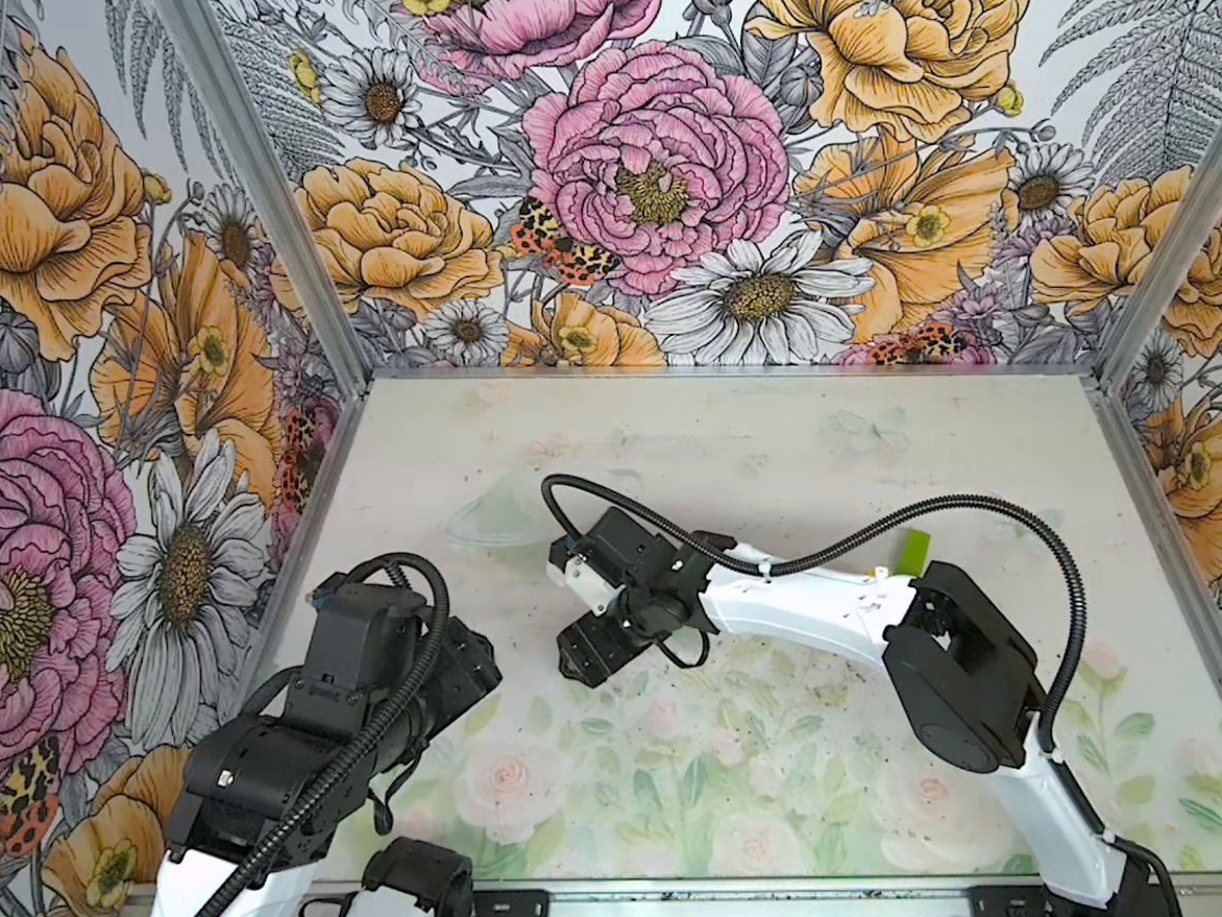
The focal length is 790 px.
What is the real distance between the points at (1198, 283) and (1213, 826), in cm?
67.3
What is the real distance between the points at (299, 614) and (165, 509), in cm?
21.7
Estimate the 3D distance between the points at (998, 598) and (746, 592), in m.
0.488
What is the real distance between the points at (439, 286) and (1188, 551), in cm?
111.6
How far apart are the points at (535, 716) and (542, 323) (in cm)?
58.7
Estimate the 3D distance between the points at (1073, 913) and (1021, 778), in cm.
20.8
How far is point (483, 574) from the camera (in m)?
1.018
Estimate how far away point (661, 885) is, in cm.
78.7
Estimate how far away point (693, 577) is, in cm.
66.8
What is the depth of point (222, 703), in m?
0.940
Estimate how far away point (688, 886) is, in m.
0.785
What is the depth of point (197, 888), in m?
0.415
